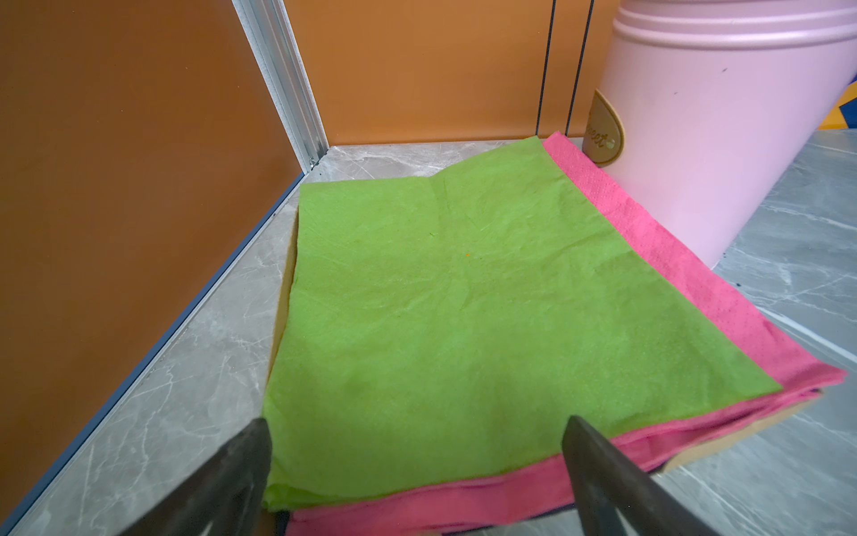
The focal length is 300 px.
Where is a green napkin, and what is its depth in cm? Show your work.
Pixel: (463, 302)
Edge pixels: (494, 150), (567, 504)
Span in the image = √((567 − 494)² + (504 − 150)²) = 361 px
True span ≈ 21.3 cm
Distance from the camera = focal length × true span / span in the image = 300 × 21.3 / 361 = 17.7 cm
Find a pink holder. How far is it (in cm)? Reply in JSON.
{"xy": [719, 116], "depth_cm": 14.2}
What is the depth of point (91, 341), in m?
0.240
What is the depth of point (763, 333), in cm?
11.9
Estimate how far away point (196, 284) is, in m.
0.321
